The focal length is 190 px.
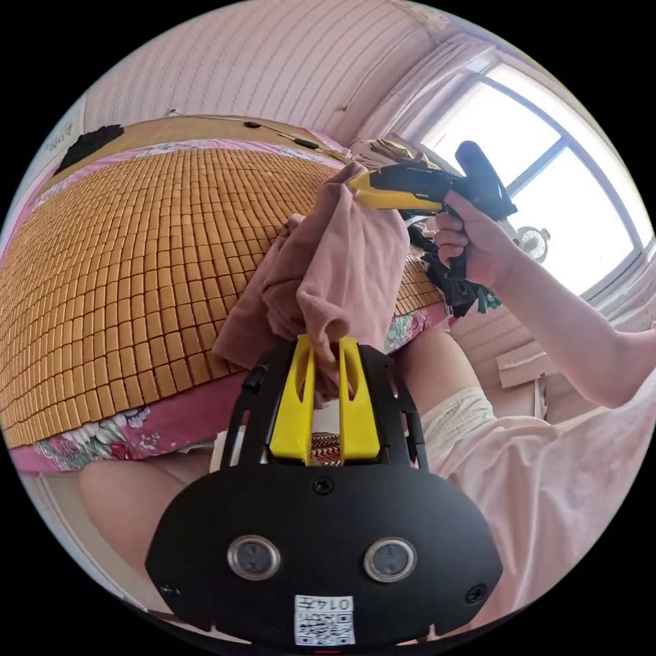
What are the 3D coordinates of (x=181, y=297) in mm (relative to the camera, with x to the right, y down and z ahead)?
(-251, -63, 265)

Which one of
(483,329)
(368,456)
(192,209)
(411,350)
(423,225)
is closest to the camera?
(368,456)

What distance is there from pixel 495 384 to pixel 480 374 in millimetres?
185

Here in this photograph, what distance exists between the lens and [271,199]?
0.488m

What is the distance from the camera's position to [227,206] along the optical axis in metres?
0.403

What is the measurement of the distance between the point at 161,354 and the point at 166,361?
0.048ft

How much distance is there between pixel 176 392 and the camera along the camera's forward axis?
211 millimetres

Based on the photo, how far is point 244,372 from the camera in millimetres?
268

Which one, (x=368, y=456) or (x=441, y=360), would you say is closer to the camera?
(x=368, y=456)

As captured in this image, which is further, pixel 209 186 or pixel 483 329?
pixel 483 329

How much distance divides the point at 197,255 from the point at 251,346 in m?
0.230

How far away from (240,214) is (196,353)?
373mm

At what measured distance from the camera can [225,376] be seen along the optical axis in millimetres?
254

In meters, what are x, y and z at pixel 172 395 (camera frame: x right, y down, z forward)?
(-0.220, 0.085, 0.207)

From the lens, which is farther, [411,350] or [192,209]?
[411,350]

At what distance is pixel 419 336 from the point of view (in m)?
0.564

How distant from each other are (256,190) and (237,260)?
33.2 cm

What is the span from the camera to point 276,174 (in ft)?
1.887

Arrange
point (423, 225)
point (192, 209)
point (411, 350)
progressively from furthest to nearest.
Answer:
point (423, 225) → point (411, 350) → point (192, 209)

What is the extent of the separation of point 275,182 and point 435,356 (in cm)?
77.2

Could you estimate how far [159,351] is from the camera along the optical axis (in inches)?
8.56

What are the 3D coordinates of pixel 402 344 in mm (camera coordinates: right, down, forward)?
(206, 27, 526)

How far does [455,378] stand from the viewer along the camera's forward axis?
39.2cm
